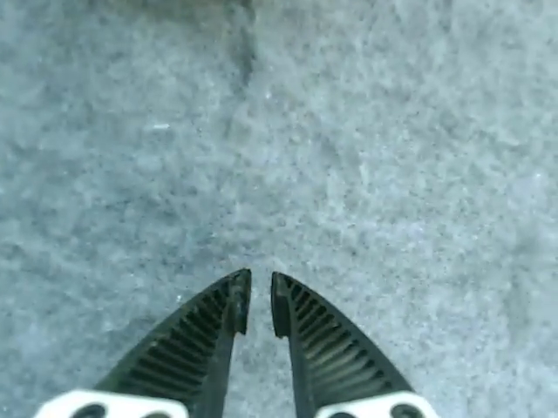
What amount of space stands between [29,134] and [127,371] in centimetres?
8.4

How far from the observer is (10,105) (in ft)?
0.395

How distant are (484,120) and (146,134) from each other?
0.121 metres

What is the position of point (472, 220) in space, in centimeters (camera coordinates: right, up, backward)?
(6.6, -0.4, -14.4)

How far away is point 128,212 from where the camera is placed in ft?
0.406

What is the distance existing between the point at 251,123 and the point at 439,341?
100 mm

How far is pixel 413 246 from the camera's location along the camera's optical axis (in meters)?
0.139

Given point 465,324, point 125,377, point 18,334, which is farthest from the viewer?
point 465,324

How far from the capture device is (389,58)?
143mm

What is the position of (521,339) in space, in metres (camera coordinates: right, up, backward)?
(0.084, -0.047, -0.143)

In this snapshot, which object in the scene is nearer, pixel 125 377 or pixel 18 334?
pixel 125 377

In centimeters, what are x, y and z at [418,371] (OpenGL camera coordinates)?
(4.4, -5.6, -13.6)

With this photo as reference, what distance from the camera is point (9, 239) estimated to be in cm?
11.7

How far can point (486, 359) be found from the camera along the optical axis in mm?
140

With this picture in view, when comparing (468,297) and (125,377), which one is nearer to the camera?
(125,377)

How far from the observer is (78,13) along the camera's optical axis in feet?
0.415

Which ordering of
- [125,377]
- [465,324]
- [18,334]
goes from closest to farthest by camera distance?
[125,377] → [18,334] → [465,324]

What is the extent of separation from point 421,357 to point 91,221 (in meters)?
0.118

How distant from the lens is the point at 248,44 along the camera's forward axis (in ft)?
0.443

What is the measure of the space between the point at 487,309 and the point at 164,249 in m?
0.115

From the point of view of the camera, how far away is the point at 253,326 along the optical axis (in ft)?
0.420

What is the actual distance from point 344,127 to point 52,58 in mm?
97

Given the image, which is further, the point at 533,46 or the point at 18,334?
the point at 533,46
